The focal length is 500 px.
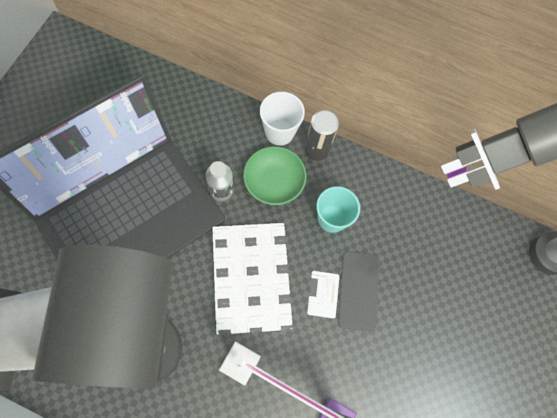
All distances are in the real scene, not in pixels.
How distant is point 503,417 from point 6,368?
0.856m

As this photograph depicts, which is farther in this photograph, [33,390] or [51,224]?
[51,224]

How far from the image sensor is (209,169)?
97.9cm

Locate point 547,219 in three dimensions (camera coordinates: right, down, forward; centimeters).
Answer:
(97.4, 3.9, 182.4)

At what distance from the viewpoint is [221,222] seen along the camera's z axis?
1.029 meters

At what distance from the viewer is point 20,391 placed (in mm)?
912

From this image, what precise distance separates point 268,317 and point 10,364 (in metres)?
0.539

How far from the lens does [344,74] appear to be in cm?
197.0

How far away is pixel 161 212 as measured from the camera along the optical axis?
1023 millimetres

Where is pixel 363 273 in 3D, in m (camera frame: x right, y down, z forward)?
(0.170, 0.129, 1.011)

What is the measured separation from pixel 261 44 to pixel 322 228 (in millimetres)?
1185

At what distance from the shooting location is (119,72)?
3.719 ft

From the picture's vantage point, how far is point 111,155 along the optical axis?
3.267 feet

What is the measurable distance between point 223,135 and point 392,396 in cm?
63.0

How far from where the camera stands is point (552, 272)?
1016 mm

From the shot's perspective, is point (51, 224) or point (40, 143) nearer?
point (40, 143)

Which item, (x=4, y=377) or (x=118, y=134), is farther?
(x=118, y=134)
